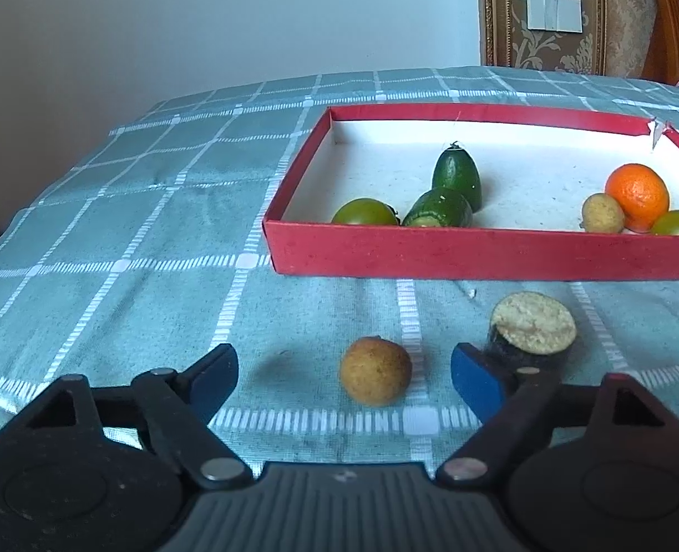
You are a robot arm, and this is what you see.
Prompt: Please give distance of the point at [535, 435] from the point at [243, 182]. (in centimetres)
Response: 28.9

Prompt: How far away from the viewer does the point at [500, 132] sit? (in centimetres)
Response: 31.7

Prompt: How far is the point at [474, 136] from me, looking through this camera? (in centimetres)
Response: 32.2

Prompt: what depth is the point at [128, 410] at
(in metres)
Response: 0.089

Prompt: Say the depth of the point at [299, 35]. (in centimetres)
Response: 72.4

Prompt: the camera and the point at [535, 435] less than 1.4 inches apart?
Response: no

